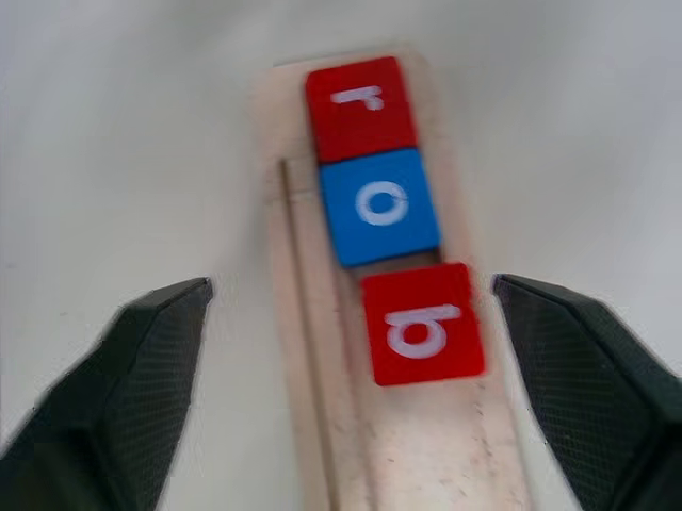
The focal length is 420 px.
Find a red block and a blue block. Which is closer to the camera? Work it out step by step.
Red block: pixel (422, 324), depth ≈ 11.2 cm
Blue block: pixel (377, 197), depth ≈ 13.5 cm
Compare the depths: 11.2 < 13.5
Closer to the camera: red block
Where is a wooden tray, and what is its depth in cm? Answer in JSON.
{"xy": [424, 446], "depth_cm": 12.6}
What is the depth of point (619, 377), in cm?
6.2
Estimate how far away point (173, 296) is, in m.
0.084
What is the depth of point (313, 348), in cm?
13.5
